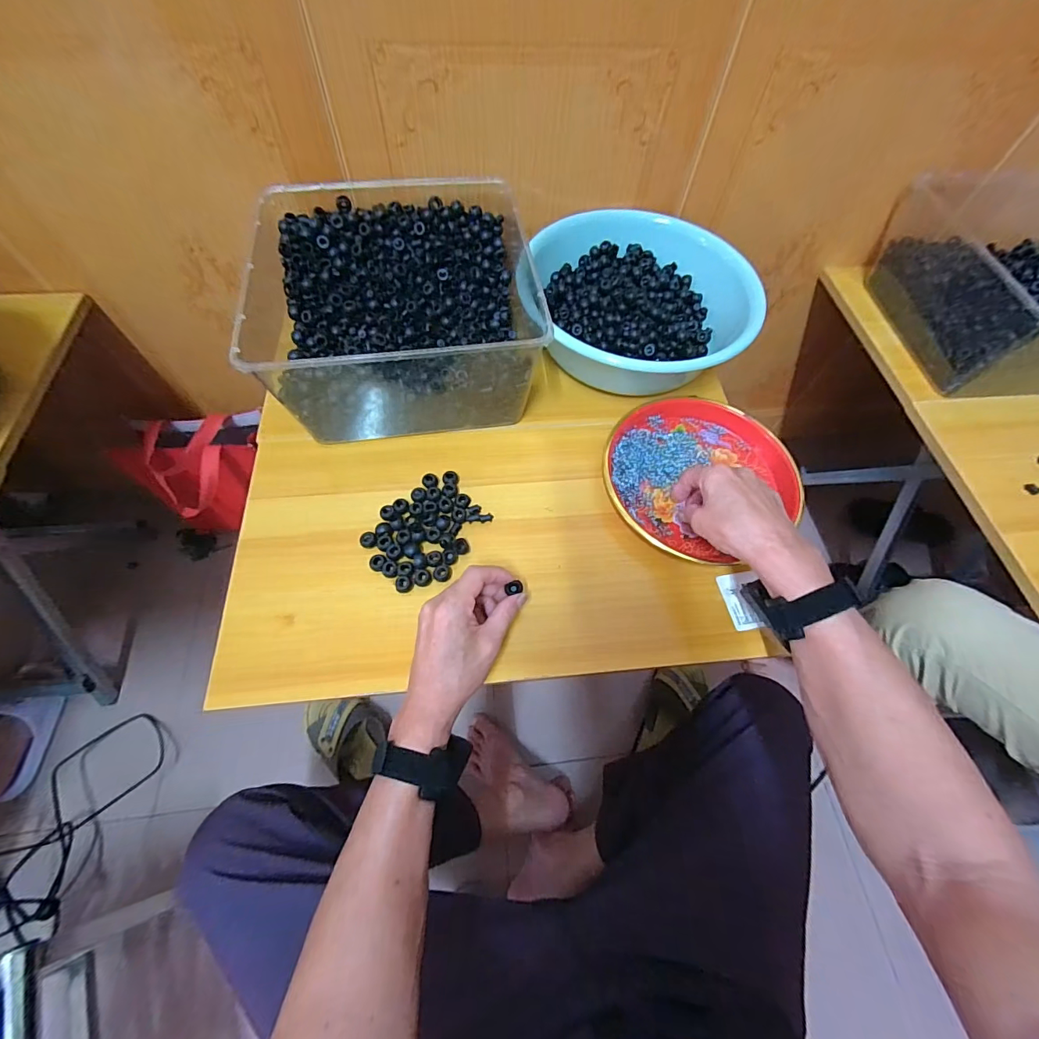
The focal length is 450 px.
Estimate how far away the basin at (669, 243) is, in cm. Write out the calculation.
Endpoints: (541, 285), (763, 285)
Physical span ≈ 29.8 cm
Span in pixels = 763 - 541 = 222 px
Depth = focal length · physical span / span in pixels = 450 · 29.8 / 222 = 60.4 cm
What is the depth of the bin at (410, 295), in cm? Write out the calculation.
Endpoints: (233, 326), (552, 326)
Physical span ≈ 39.3 cm
Span in pixels = 552 - 233 = 319 px
Depth = focal length · physical span / span in pixels = 450 · 39.3 / 319 = 55.4 cm
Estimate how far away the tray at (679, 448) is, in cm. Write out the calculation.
Endpoints: (605, 483), (803, 483)
Physical span ≈ 22.6 cm
Span in pixels = 803 - 605 = 198 px
Depth = focal length · physical span / span in pixels = 450 · 22.6 / 198 = 51.4 cm
